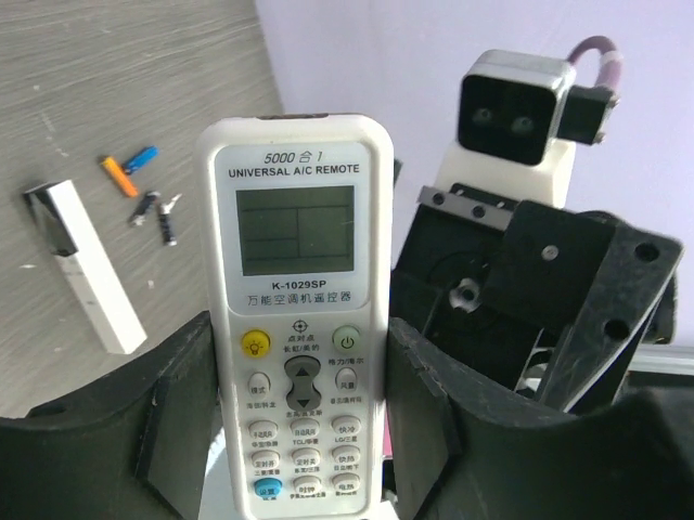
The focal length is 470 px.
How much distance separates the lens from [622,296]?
0.177 metres

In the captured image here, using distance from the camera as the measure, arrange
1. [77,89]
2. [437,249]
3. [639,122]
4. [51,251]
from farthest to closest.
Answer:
1. [639,122]
2. [77,89]
3. [51,251]
4. [437,249]

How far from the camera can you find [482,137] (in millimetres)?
227

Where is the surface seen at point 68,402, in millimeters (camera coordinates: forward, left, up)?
(73, 46, -23)

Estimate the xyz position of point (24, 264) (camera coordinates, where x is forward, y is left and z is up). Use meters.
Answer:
(0.329, 0.242, -0.004)

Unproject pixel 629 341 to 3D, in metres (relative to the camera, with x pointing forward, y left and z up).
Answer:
(0.186, -0.107, -0.031)

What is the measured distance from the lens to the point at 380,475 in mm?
151

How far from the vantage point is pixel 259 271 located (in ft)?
0.400

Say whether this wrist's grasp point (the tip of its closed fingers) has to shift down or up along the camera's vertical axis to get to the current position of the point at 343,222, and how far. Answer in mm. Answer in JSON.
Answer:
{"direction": "up", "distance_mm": 28}

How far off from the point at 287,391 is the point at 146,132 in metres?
0.392

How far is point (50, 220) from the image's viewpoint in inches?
12.99

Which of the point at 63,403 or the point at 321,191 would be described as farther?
the point at 321,191

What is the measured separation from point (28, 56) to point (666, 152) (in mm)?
698

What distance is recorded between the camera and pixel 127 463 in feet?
0.225

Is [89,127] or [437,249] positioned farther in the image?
[89,127]

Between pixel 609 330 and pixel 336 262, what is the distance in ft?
0.380

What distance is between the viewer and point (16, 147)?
32.4 cm

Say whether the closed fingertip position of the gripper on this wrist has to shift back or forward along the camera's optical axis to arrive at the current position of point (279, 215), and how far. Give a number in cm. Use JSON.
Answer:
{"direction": "back", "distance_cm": 3.1}

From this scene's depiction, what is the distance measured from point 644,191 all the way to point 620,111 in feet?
0.381

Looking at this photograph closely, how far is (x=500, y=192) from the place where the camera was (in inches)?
9.14

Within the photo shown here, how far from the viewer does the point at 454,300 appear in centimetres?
23.0

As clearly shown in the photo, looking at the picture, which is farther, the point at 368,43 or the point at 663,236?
the point at 368,43

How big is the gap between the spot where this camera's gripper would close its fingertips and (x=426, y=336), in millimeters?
100

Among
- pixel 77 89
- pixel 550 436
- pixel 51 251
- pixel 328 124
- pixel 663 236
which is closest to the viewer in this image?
pixel 550 436

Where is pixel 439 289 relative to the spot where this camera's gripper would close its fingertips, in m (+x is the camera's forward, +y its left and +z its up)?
(0.080, -0.060, 0.004)

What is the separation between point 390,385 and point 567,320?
0.357 feet

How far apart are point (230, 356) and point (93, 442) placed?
0.071 m
